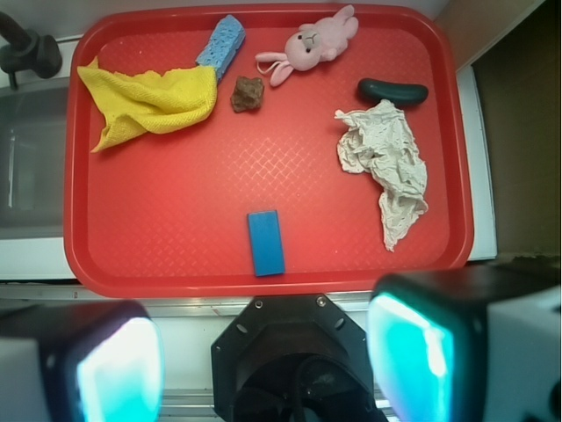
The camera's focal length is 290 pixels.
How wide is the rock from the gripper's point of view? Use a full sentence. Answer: The span of the rock from edge to edge is 3.2 centimeters.
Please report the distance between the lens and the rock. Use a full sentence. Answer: The rock is at a depth of 27.9 centimeters.
